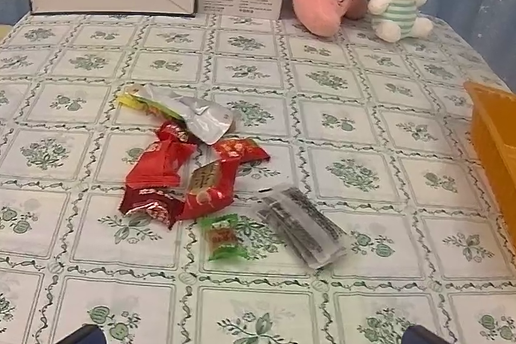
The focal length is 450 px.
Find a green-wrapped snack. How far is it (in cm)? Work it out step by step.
Location: (224, 243)
Edges: (217, 216), (228, 258)
Apparent span = √((228 − 217)² + (258 − 216)²) = 43 px
True span ≈ 3.5 cm
Depth = focal length × true span / apparent span = 450 × 3.5 / 43 = 36.6 cm
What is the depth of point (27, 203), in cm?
36.4
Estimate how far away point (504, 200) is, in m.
0.421
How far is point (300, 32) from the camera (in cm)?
66.8
